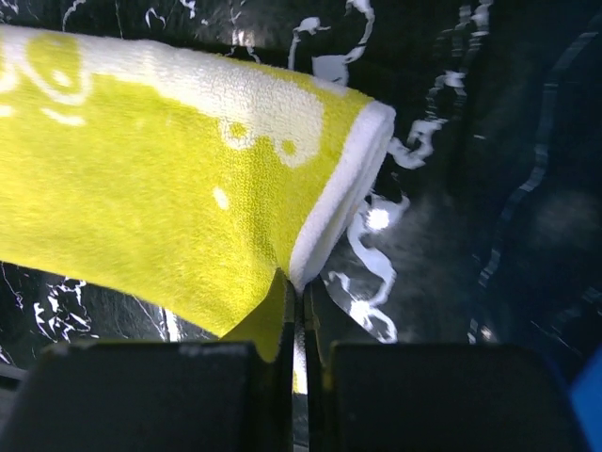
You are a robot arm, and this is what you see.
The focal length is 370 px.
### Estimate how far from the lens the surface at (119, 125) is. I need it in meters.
~0.154 meters

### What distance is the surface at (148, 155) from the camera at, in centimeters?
~15.7 centimeters

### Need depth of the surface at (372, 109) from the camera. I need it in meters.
~0.115 meters

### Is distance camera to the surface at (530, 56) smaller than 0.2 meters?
yes

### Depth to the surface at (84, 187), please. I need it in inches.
~6.9 inches

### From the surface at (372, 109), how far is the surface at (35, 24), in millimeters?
~152 millimeters

